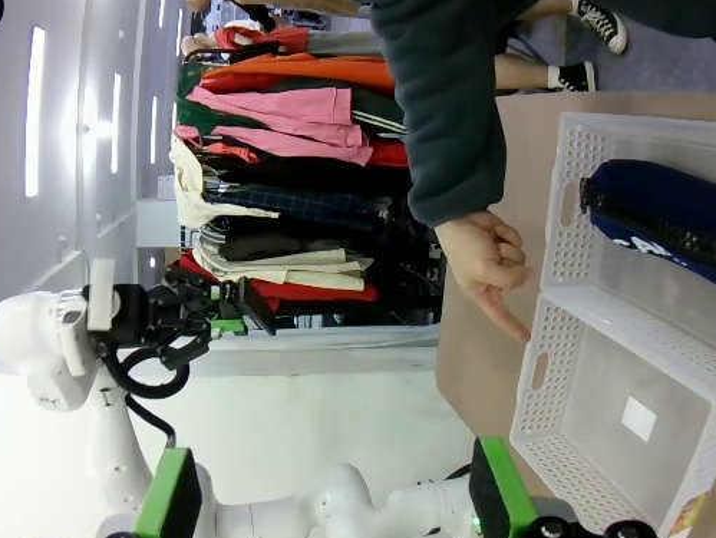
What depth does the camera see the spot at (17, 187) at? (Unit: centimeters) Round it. Roughly 258 centimeters
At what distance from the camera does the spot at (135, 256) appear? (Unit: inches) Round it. Roughly 225 inches
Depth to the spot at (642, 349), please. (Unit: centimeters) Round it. Roughly 43 centimeters
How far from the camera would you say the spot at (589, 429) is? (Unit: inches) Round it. Roughly 23 inches
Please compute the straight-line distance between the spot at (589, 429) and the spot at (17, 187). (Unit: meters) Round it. Roughly 3.10 meters
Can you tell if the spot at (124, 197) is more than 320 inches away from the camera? No
